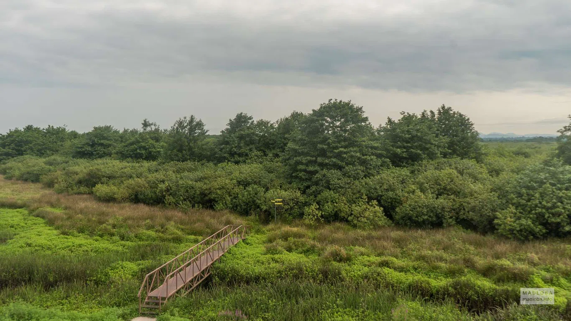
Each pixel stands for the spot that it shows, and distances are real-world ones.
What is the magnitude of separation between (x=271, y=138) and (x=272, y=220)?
1494 centimetres

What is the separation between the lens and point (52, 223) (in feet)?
60.3

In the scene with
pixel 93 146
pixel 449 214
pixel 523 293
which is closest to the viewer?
pixel 523 293

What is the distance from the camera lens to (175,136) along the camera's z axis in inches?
1411

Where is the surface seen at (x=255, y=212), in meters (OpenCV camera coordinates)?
(-2.26, 3.97, 20.36)

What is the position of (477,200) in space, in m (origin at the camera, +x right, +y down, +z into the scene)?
(10.93, 2.30, 15.30)

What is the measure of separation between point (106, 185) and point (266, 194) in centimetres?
1758

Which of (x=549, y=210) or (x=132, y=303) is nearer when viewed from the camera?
(x=132, y=303)

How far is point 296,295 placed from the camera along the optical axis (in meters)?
9.73

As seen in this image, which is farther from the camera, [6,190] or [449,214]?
[6,190]

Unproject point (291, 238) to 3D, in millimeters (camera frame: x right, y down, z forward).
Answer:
(337, 4359, 14945)

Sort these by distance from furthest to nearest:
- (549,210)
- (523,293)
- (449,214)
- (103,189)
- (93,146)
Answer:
(93,146)
(103,189)
(449,214)
(549,210)
(523,293)

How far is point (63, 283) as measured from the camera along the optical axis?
10672 millimetres

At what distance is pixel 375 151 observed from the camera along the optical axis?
2209 cm

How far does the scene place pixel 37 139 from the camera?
175 ft

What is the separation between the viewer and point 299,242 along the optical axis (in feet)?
47.5

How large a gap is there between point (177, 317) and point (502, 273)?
11.3 metres

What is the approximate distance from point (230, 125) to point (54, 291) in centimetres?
2555

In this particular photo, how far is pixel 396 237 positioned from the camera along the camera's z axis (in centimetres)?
1430

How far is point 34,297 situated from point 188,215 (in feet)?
34.8

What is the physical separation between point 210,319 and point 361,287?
5.26m

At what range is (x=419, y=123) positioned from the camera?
2591 centimetres

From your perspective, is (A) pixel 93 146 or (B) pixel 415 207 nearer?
(B) pixel 415 207
